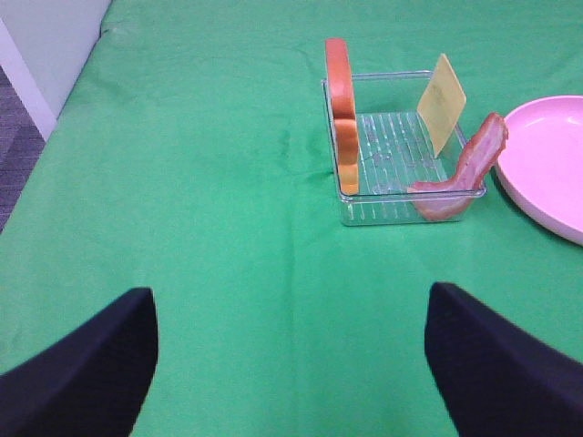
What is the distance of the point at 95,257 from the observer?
0.428 m

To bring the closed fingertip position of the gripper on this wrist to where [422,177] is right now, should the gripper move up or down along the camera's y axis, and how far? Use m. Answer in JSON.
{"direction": "up", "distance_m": 0.054}

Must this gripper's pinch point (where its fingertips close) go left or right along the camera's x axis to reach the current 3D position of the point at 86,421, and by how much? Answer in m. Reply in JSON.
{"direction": "left", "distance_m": 0.036}

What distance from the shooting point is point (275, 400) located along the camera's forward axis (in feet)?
1.122

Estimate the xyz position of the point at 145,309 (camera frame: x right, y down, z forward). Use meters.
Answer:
(-0.035, 0.027, 0.110)

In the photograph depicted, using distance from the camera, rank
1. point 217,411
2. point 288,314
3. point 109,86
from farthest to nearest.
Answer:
point 109,86 > point 288,314 > point 217,411

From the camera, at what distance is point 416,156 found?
506 millimetres

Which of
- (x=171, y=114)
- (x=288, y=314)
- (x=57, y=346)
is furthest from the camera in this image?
(x=171, y=114)

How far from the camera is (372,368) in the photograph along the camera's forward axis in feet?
1.166

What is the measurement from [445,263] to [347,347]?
12.5 centimetres

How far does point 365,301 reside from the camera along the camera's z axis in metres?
0.393

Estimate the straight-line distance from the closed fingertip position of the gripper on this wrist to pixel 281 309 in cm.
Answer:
27.6

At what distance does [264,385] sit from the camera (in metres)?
0.349

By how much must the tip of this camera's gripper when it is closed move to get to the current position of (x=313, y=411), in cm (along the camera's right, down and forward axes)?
(1.8, 12.6, 21.5)

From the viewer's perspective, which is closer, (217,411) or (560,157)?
(217,411)

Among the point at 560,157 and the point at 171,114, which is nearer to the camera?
the point at 560,157

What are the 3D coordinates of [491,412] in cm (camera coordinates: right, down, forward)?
(3.9, 4.2, 8.8)

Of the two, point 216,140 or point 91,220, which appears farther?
point 216,140

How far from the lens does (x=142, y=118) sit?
559 mm

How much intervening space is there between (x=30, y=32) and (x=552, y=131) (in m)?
0.602

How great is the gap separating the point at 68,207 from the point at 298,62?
35.4cm

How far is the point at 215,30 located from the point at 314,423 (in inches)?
22.47

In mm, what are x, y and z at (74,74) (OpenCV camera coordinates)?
(-290, -167, 610)

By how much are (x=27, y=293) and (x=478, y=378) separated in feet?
1.364

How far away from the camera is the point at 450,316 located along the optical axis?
0.344ft

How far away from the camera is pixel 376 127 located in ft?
1.770
